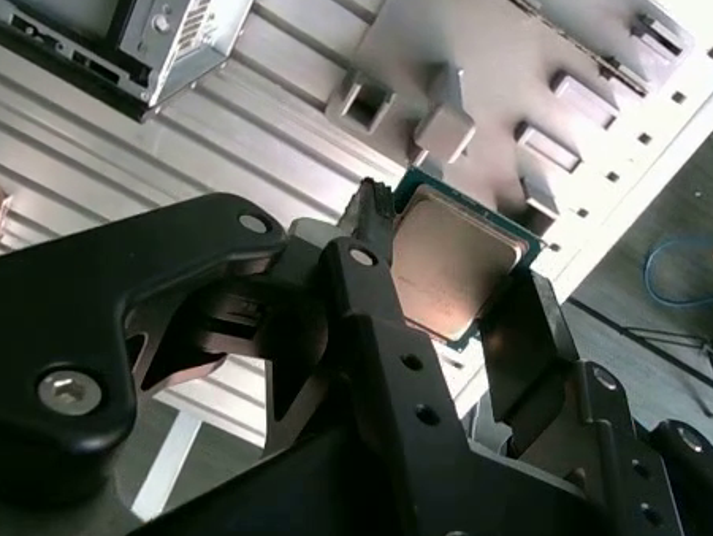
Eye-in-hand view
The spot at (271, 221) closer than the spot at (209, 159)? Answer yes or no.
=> yes
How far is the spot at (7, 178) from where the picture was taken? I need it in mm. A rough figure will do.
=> approximately 590 mm
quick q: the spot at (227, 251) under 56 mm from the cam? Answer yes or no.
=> no
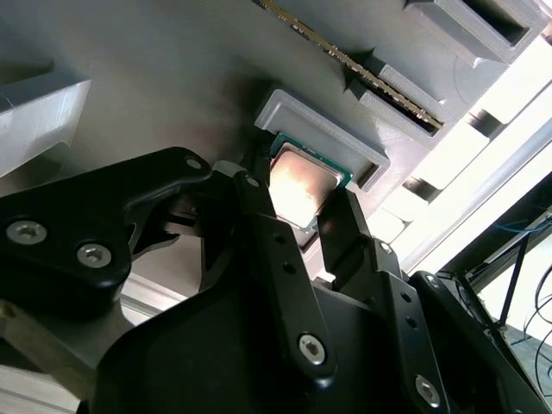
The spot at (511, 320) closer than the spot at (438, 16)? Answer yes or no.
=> no
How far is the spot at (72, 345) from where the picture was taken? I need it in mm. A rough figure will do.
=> approximately 62 mm
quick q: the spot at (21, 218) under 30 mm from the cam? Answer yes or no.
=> no
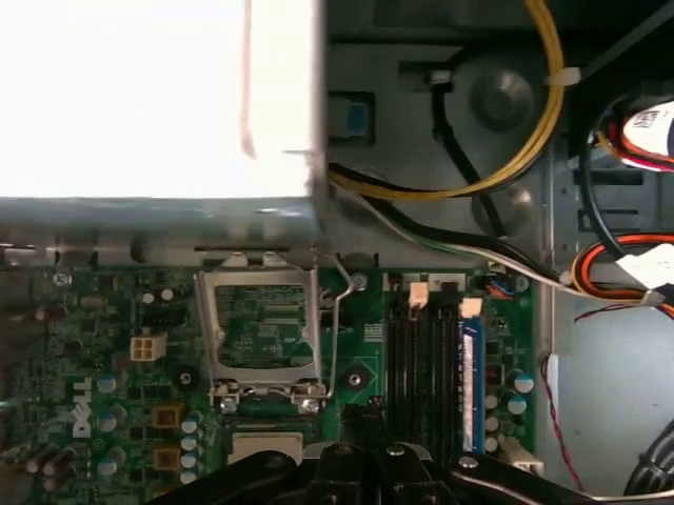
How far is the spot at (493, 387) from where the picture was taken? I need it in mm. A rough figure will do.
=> approximately 181 mm
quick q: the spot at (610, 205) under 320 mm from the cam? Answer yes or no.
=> yes
